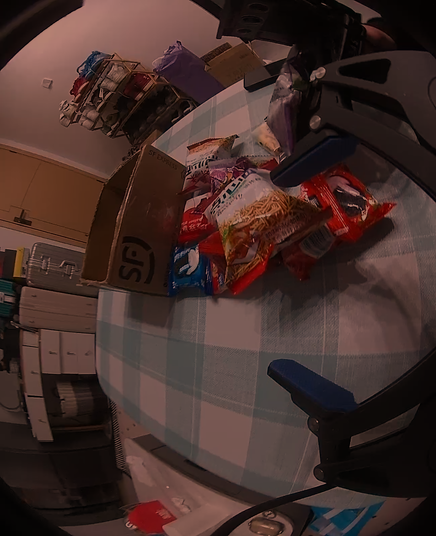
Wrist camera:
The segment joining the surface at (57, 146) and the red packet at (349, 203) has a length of 2802 millimeters.
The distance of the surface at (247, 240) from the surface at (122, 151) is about 2486 millimeters.
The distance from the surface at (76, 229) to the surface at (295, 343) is 2445 millimeters.
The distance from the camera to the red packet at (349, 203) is 129 millimeters.
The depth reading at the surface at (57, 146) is 1579 millimeters.
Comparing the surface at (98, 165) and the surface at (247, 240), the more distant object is the surface at (98, 165).
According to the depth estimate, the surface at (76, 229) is 1941 millimeters from the camera.
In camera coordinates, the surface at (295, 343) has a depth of 168 millimeters.
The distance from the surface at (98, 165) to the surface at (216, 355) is 2744 millimeters.
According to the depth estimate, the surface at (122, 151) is 1917 millimeters from the camera.
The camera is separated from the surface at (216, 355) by 225 millimeters.
